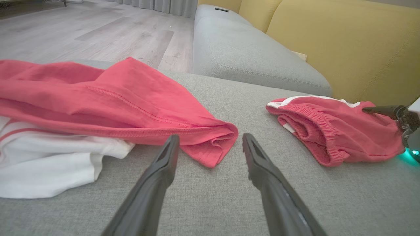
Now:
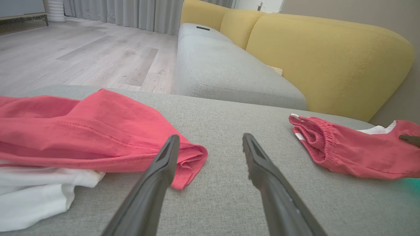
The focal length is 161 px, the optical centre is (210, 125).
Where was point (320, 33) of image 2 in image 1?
[353, 15]
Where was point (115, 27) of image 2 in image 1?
[130, 8]
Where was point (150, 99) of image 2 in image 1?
[172, 77]
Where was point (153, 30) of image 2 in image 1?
[169, 13]
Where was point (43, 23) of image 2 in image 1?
[62, 3]
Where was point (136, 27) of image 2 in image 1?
[152, 8]
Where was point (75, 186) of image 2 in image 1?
[104, 156]
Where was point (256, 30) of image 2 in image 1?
[279, 13]
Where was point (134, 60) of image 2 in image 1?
[149, 42]
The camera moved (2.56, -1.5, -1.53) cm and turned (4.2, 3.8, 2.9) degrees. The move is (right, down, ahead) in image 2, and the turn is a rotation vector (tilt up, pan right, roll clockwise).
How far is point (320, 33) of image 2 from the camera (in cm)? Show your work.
Same point in image 1: (353, 15)
Lens distortion: too large to triangulate
Depth by eye ≈ 76.1 cm
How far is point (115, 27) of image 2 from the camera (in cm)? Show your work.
Same point in image 1: (130, 8)
Lens distortion: small
Without the rotation = (130, 8) rotated by (-4.2, -3.8, -2.9) degrees = (115, 26)
Shift in y = 26 - 27 = -1 px, too small to triangulate
Depth by eye ≈ 274.2 cm
